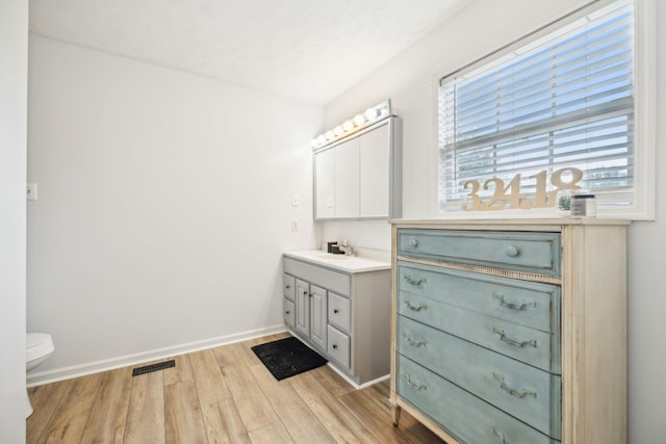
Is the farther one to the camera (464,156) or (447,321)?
(464,156)

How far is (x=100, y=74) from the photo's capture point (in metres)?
2.35

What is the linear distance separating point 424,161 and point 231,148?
1766 mm

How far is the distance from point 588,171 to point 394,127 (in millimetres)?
1263

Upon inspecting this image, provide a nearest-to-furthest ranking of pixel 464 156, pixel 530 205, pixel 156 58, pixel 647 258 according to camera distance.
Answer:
pixel 647 258, pixel 530 205, pixel 464 156, pixel 156 58

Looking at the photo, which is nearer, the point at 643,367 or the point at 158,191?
the point at 643,367

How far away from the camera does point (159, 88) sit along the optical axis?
2562mm

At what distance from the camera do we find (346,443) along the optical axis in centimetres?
156

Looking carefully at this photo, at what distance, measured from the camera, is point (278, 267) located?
10.2 ft

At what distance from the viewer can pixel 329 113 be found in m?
3.30

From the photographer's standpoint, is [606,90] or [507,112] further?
[507,112]

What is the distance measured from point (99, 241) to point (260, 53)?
1.92 meters

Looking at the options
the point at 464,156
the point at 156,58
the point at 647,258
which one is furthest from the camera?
the point at 156,58

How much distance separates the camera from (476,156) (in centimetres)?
188

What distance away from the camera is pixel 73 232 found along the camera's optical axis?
2.27 meters

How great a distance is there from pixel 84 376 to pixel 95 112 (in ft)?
6.48

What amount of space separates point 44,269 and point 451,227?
8.97ft

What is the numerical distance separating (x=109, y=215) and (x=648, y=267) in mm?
3208

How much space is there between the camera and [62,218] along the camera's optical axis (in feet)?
7.32

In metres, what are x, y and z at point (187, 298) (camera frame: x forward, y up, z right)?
(2.69, -0.68, -1.27)

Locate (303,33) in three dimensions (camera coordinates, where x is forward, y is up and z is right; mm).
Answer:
(2131, 1311, -206)

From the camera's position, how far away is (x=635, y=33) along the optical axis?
4.00 feet

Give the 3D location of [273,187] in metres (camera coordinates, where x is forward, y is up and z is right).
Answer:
(3.10, 0.35, -0.60)
